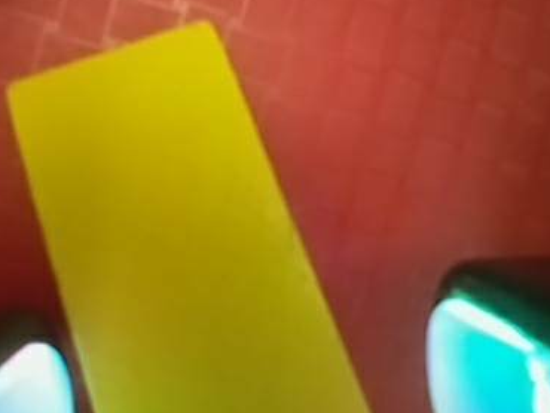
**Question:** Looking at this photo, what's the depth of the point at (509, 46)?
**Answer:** approx. 8.1 centimeters

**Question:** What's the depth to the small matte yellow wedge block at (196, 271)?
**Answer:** approx. 5.9 centimeters

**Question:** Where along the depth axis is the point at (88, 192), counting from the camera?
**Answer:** approx. 5.9 centimeters

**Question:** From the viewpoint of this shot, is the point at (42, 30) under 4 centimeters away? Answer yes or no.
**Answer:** no

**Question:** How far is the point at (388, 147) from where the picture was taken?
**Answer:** approx. 7.8 centimeters

